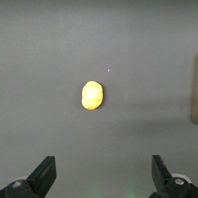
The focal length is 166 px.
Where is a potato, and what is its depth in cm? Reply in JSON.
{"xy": [92, 95], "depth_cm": 52.5}
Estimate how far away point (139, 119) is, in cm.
59.9
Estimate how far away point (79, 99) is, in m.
0.58
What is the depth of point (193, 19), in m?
0.52
